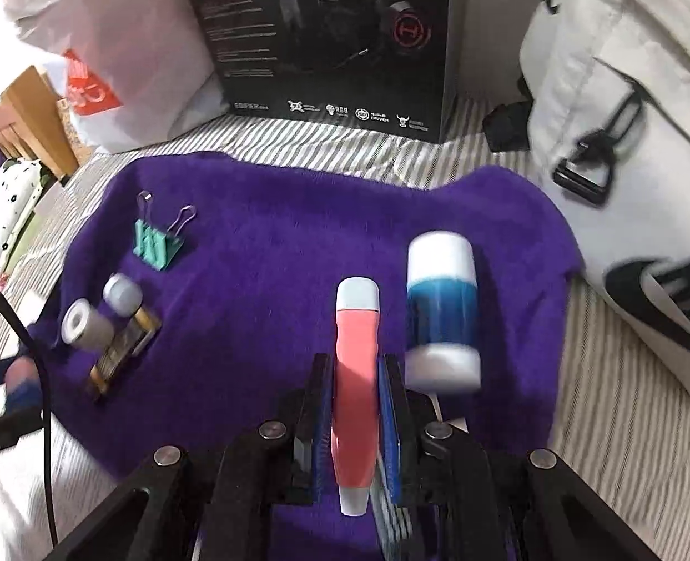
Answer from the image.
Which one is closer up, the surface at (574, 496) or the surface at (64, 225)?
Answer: surface at (574, 496)
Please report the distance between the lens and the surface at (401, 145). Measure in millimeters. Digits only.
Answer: 261
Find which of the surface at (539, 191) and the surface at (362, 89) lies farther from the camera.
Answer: surface at (362, 89)
